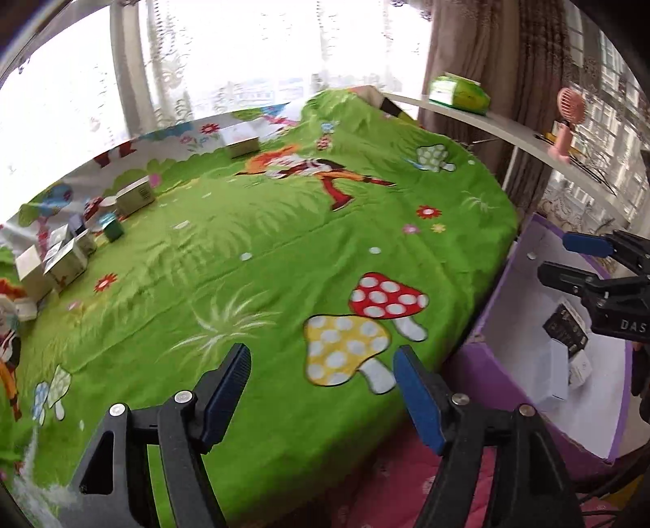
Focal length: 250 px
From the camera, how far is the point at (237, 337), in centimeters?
17.5 cm

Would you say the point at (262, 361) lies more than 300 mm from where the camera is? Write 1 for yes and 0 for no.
0

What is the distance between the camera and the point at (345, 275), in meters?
0.214 m

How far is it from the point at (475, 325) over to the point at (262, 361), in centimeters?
17.4 cm

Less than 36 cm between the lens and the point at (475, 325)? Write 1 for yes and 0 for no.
1

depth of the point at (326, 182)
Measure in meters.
0.333 m

